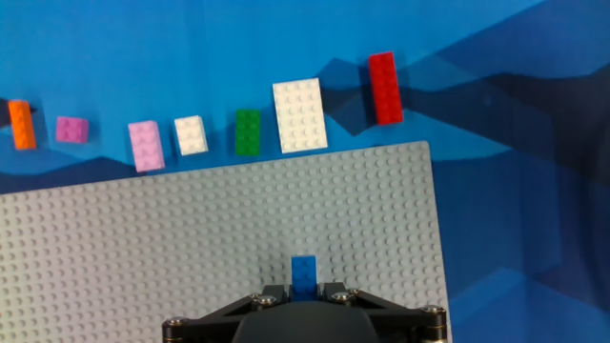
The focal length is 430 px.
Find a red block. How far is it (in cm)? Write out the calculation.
Location: (382, 67)
Endpoints: (373, 90), (397, 86)
Apparent size = sqrt((397 - 373)**2 + (90 - 86)**2) = 24 px
True size ~ 1.5 cm
Distance = focal length * true size / apparent size = 430 * 1.5 / 24 = 26.9 cm
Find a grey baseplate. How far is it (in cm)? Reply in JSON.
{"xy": [151, 224], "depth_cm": 26.3}
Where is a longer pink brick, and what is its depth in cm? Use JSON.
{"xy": [145, 137], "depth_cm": 25.7}
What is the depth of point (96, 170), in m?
0.266
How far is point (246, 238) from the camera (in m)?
0.265
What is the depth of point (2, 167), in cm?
26.6
